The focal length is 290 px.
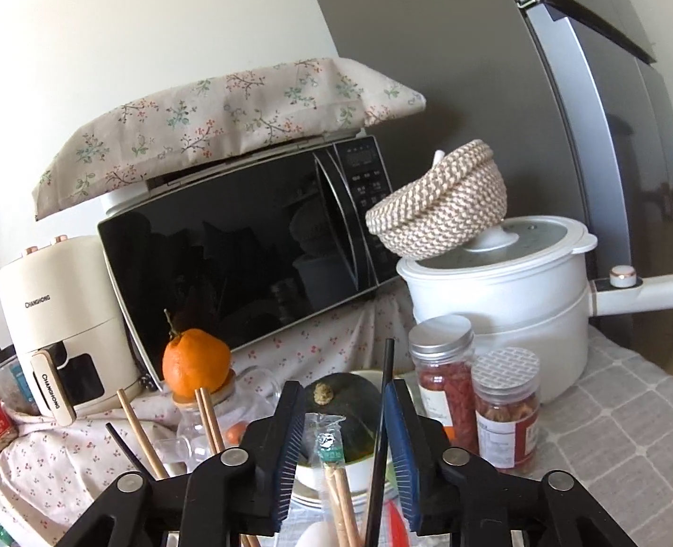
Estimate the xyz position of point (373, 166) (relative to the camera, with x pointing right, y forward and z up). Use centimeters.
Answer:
(6.0, 55.0, 17.7)

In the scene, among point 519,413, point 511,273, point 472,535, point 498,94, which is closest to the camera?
point 472,535

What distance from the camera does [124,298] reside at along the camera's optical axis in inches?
16.02

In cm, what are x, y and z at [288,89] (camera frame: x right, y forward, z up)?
(-7.4, 46.6, 28.0)

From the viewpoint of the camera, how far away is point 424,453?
71mm

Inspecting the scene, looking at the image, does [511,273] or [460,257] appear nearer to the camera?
[511,273]

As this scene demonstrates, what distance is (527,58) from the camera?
0.404 meters

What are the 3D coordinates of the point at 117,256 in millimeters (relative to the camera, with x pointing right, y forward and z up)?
(-297, 399, 27)

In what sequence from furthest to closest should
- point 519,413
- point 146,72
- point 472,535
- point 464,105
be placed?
point 146,72, point 464,105, point 519,413, point 472,535

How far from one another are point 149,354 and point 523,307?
46.9cm

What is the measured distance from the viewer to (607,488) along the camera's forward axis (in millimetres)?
183

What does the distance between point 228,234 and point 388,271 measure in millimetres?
267

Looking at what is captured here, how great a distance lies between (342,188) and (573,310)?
0.373 meters

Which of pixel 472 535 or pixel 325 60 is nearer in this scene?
pixel 472 535

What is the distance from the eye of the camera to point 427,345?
0.894 ft

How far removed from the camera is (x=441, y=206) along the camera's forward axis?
1.109ft

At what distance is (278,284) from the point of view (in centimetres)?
51.0

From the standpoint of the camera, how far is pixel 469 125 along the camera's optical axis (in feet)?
1.883

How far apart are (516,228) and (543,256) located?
140 mm

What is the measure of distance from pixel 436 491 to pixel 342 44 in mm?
1006

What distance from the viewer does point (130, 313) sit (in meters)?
0.412

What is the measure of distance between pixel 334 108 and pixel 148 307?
39.9 centimetres

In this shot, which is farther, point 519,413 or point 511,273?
point 511,273
